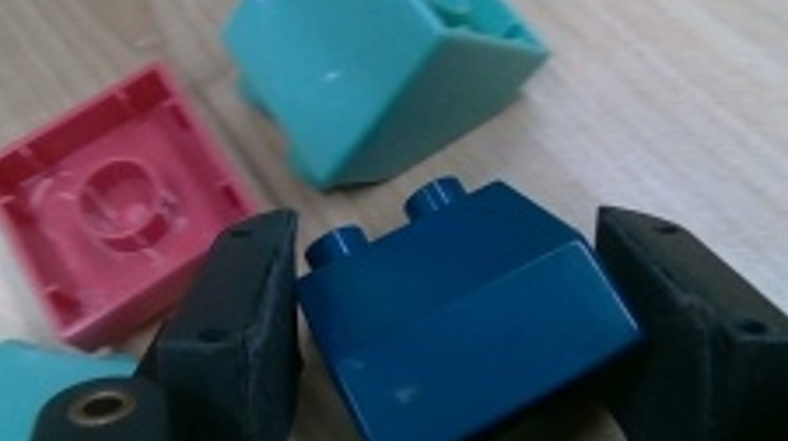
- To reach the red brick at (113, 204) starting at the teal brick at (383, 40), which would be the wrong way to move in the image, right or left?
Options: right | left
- right
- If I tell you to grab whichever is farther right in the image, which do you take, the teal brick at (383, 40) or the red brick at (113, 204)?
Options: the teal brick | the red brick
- the teal brick
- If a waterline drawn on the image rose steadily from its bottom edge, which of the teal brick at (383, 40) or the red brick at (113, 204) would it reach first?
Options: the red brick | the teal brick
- the red brick
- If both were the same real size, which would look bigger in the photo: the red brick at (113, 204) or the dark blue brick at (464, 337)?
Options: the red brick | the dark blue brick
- the dark blue brick
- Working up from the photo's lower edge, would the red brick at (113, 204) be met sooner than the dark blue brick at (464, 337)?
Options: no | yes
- no
